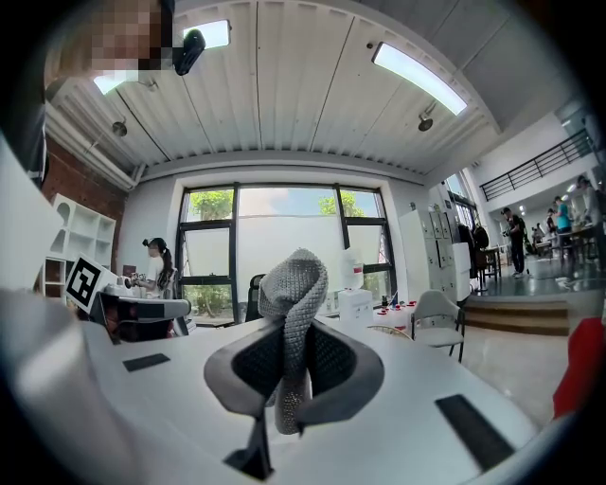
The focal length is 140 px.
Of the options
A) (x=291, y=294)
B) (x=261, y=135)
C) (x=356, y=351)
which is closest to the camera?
(x=356, y=351)

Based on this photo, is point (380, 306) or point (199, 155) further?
point (380, 306)

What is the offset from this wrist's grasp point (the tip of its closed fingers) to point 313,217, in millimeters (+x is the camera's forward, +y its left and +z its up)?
(2076, -208, 493)

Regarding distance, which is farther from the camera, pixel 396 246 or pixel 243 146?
pixel 396 246

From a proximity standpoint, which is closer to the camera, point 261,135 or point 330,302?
point 261,135

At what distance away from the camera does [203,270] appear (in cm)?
185.4

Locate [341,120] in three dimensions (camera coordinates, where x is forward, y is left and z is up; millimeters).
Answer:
(1379, -492, 1522)

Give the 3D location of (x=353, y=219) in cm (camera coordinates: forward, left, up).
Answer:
(224.0, -86.4, 43.4)

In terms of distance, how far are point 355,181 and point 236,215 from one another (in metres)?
2.01

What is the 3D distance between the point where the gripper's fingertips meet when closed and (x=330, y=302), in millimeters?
2361

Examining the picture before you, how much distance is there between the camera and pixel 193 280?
68.96 inches

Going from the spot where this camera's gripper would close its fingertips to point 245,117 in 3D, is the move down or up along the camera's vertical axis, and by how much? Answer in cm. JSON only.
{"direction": "up", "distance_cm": 152.7}

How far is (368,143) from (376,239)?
1.55 meters

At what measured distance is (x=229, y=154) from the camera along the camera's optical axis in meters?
1.71

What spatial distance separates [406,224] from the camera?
1.90m

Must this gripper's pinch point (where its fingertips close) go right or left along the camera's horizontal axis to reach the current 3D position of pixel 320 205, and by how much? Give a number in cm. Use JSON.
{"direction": "right", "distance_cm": 32.2}

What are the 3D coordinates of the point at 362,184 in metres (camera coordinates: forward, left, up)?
(2.317, -1.091, 1.097)

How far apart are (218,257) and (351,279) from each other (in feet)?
5.96

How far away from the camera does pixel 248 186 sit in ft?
6.80

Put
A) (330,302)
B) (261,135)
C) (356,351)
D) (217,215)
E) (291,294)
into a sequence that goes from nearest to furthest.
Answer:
(356,351), (291,294), (261,135), (217,215), (330,302)

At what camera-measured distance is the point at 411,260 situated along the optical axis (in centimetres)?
184.5

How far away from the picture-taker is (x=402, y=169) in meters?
2.21

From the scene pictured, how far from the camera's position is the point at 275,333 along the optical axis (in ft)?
0.25

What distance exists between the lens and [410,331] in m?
1.52

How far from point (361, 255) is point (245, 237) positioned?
5.100 ft

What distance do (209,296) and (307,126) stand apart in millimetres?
2653

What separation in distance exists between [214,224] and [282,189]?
45.70 inches
